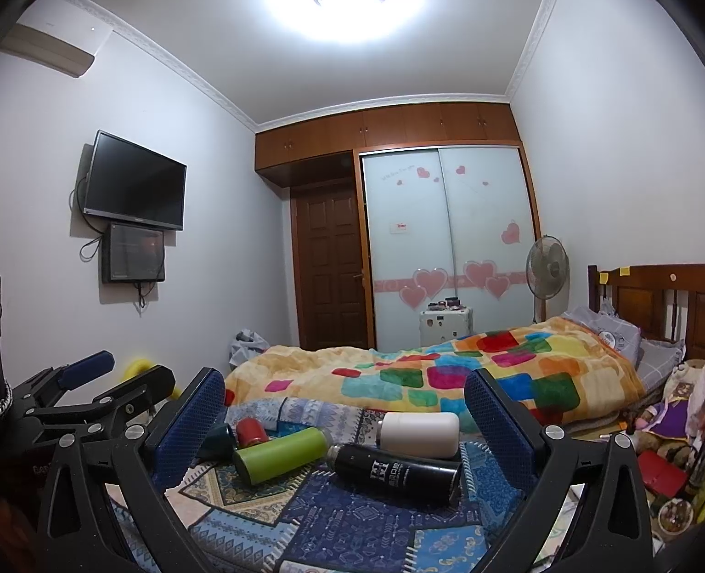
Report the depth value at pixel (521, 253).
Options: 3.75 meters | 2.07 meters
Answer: 2.07 meters
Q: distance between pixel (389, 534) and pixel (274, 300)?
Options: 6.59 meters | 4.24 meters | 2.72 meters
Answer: 2.72 meters
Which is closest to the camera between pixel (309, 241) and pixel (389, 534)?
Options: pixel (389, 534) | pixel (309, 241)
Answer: pixel (389, 534)
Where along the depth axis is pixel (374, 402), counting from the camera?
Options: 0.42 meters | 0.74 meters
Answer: 0.74 meters
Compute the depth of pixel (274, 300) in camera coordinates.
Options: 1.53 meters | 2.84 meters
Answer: 2.84 meters
